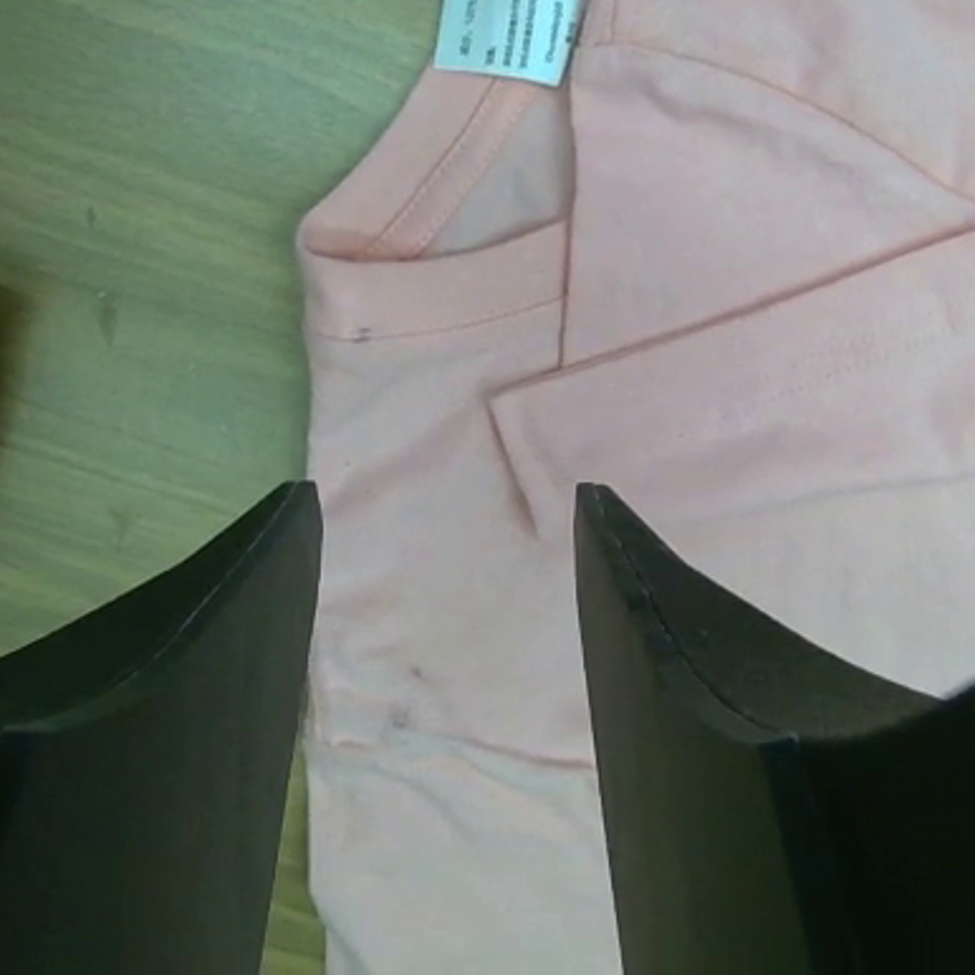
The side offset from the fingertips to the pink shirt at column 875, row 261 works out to 0.113 meters right.
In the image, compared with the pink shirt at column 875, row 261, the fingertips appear lower.
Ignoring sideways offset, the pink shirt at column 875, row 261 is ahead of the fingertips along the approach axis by 0.117 meters.
